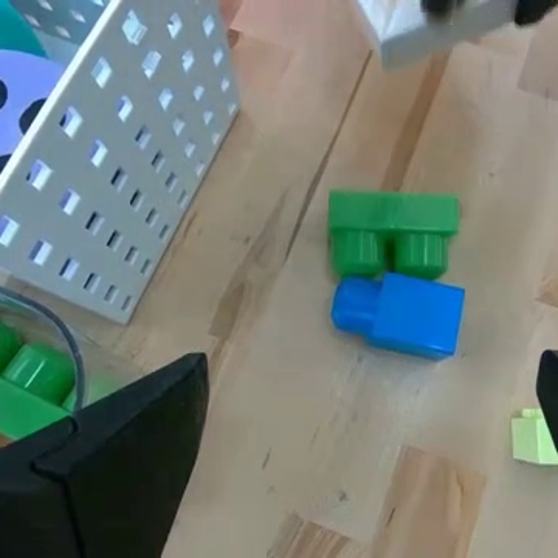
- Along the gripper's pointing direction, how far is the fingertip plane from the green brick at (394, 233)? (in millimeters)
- 141 mm forward.
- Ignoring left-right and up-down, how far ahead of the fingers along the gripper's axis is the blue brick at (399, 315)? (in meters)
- About 0.113 m along the axis.
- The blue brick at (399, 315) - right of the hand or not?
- Yes
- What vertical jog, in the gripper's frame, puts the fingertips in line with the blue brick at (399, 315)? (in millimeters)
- Go 36 mm down.
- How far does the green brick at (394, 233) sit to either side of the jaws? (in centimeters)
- Looks like 1.9 cm right.
